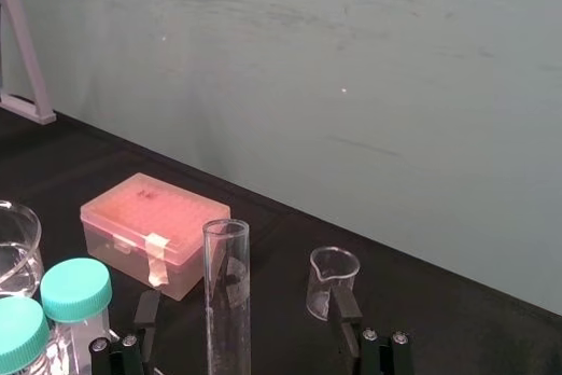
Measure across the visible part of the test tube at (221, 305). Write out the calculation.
Real size ~ 1.7 cm
Edges: (206, 306), (249, 305)
Apparent size = sqrt((249 - 206)**2 + (306 - 305)**2) = 43 px
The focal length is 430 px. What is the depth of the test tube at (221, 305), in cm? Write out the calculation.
Distance from the camera = focal length * real size / apparent size = 430 * 1.7 / 43 = 17.0 cm
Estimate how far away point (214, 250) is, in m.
0.163
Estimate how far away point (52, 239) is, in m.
0.435
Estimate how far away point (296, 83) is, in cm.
75.5
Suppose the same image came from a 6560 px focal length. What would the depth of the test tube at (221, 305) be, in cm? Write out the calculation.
Distance from the camera = focal length * real size / apparent size = 6560 * 1.7 / 43 = 259.3 cm
